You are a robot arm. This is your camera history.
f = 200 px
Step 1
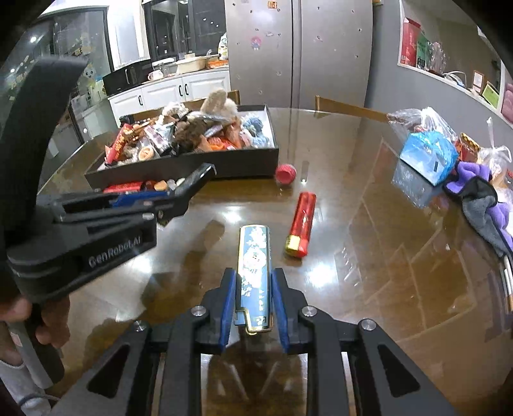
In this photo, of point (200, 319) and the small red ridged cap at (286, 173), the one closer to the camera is point (200, 319).
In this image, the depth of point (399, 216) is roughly 8 in.
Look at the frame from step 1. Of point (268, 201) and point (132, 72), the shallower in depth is point (268, 201).
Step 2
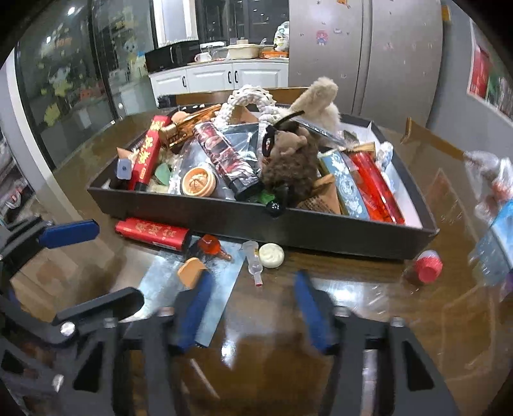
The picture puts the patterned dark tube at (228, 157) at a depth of 5 in.
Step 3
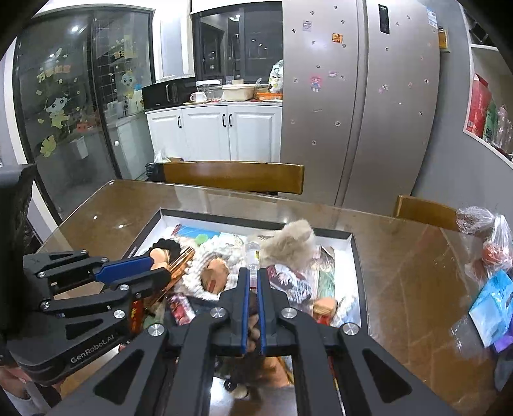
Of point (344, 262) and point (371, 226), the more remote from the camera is point (371, 226).
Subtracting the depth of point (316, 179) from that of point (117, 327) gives -44 in.
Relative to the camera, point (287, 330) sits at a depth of 3 in.
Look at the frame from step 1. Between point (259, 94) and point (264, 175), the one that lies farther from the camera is point (259, 94).
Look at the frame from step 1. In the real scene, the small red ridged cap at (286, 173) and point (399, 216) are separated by 6 in, point to point.
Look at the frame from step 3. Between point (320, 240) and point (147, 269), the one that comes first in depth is point (147, 269).
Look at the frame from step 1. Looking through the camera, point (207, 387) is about 4 in away.
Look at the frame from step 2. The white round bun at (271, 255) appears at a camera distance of 5 in.
